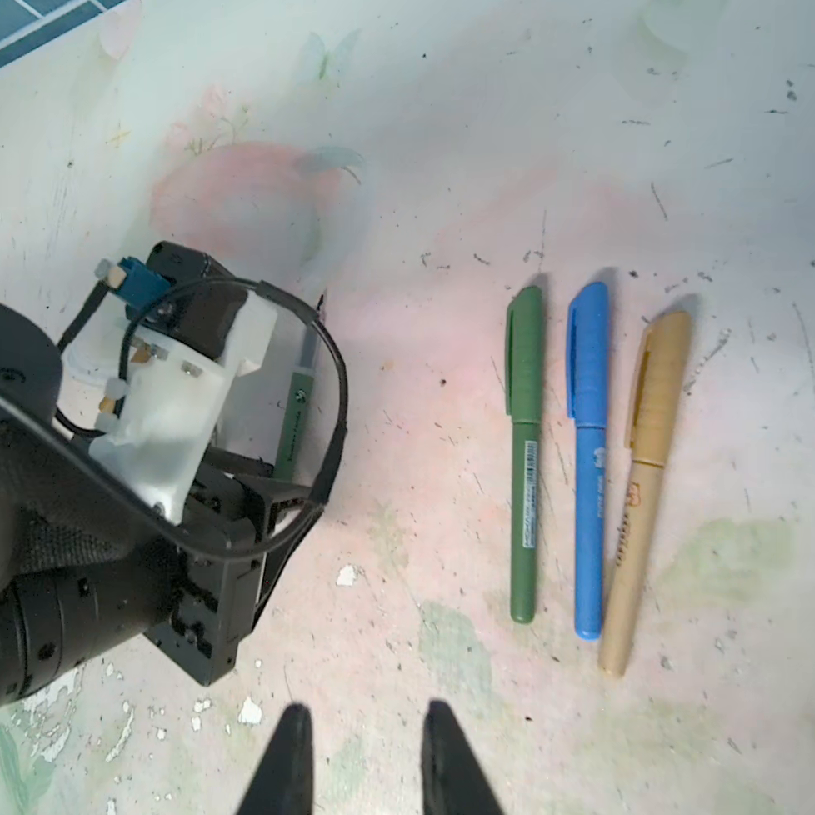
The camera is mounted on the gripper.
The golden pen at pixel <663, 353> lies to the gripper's right.
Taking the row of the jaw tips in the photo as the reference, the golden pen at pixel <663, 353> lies above it.
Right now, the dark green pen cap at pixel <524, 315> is 8in from the gripper tips.
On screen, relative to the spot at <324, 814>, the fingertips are higher.
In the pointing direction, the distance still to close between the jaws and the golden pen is 6in.
